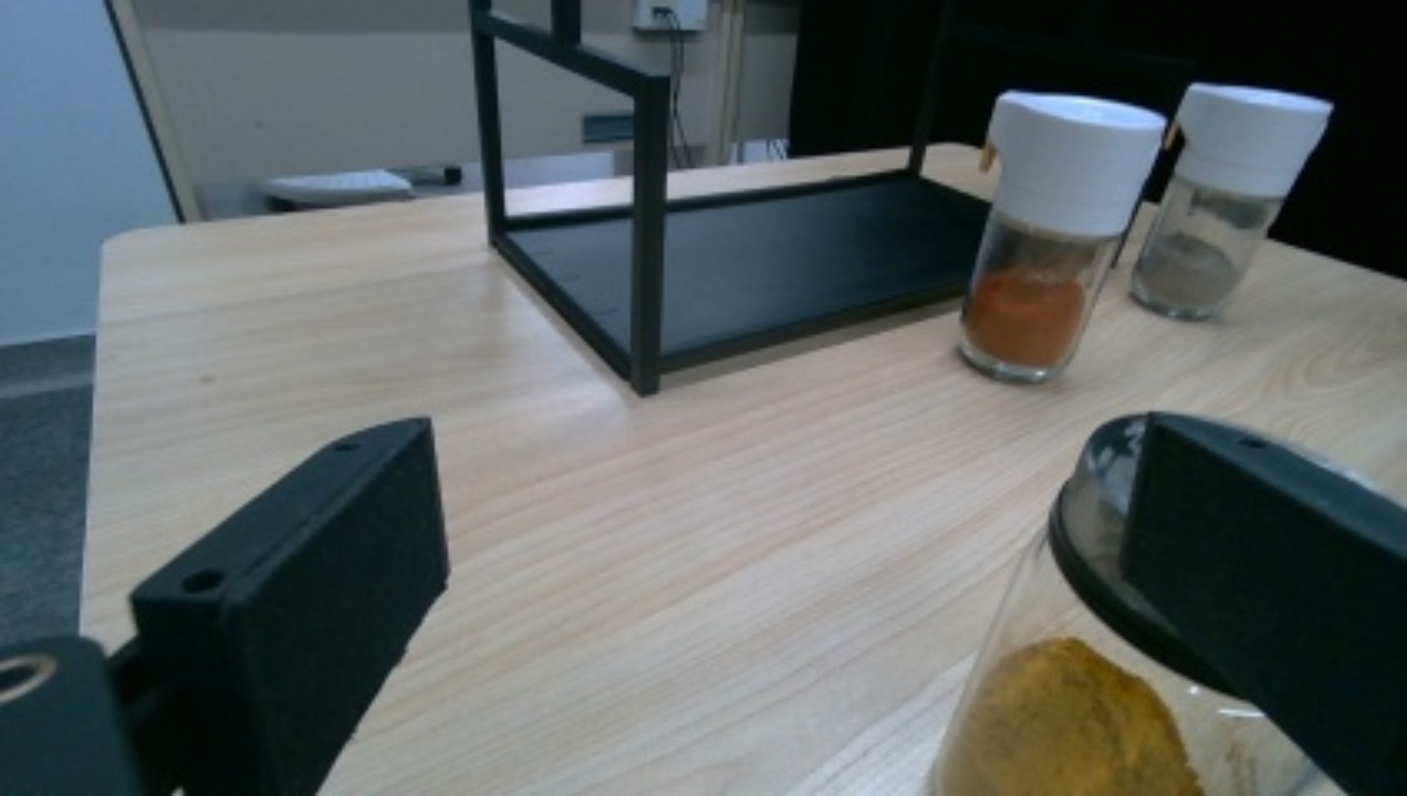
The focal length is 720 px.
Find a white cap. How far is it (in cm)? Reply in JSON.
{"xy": [1076, 140], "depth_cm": 30.3}
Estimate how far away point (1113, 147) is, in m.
0.309
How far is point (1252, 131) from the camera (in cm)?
39.5
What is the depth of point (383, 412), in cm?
31.8
